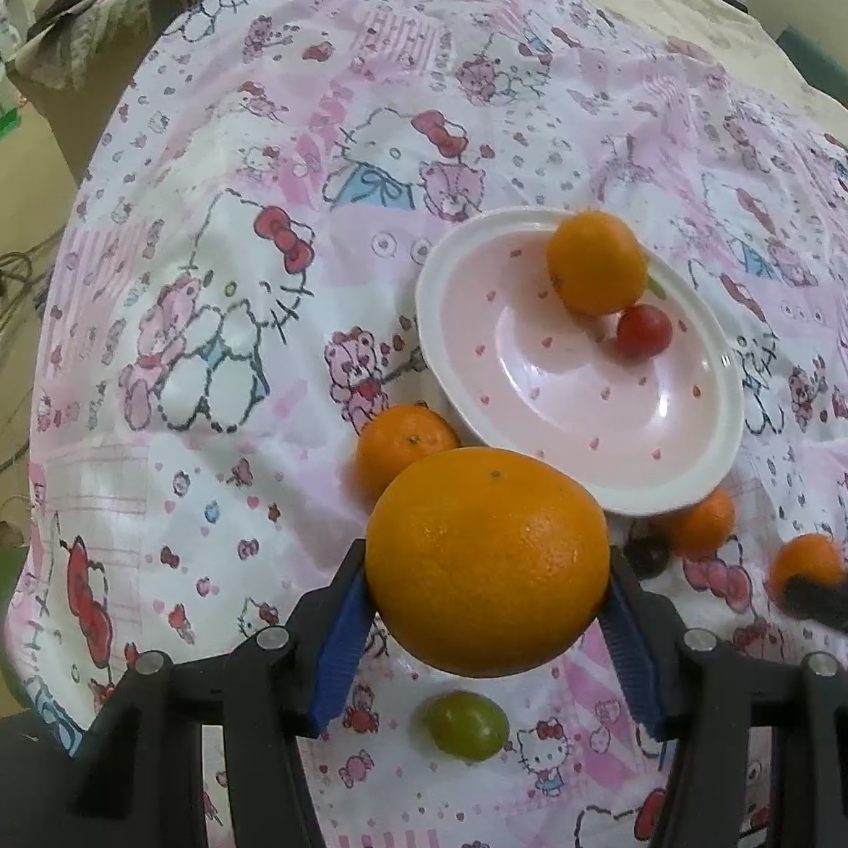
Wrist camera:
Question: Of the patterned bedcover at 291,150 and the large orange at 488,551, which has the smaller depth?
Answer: It looks like the large orange is nearer.

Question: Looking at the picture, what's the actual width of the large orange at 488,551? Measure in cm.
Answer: Best guess: 5.7 cm.

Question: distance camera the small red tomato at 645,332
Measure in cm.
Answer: Maybe 24.2 cm.

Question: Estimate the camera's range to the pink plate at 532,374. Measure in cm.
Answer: I'd estimate 23.5 cm.

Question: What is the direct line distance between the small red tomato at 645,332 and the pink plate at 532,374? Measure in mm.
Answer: 73 mm or so.

